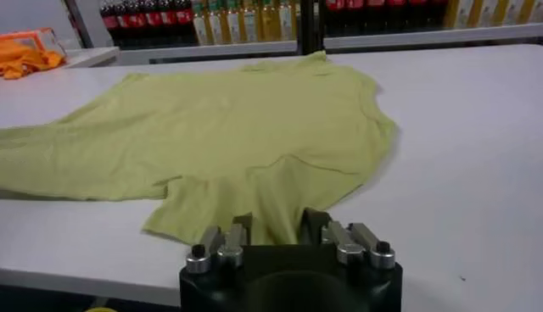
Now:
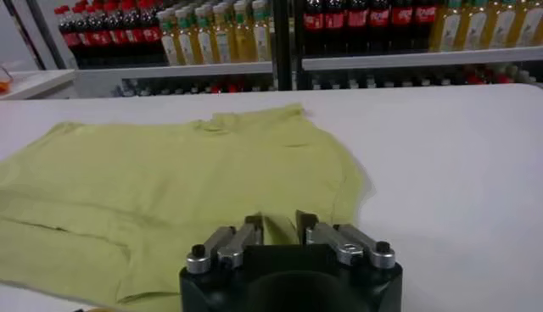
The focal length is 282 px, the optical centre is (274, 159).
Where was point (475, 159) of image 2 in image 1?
[480, 95]
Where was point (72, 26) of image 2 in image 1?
[112, 10]
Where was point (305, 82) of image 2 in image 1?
hidden
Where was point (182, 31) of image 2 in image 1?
[213, 13]
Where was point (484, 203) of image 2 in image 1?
[486, 119]
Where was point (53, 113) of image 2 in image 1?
[115, 75]
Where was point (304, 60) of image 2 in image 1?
[325, 39]
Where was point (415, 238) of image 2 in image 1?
[431, 138]
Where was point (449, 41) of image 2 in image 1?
[463, 19]
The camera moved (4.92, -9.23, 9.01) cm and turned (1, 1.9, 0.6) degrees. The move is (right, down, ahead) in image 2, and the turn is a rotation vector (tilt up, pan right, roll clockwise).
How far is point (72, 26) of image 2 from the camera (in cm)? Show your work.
In image 1: (112, 10)
Lens distortion: small
Corrected for the turn = (112, 10) rotated by (-1, -1.9, -0.6) degrees = (99, 15)
Shift in x = 99 - 72 = 27 px
Pixels from centre = 99 - 274 = -175 px
Depth = (focal length * move right - pixels from centre * move ahead) / shift = (282 * 4.92 - (-175) * 9.01) / 27 = (1387.44 - (-1576.75)) / 27 = 2964.19 / 27 = 109.8 cm
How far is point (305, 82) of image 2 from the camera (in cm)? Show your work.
In image 1: hidden, so can't triangulate
Estimated depth ~ 103.3 cm
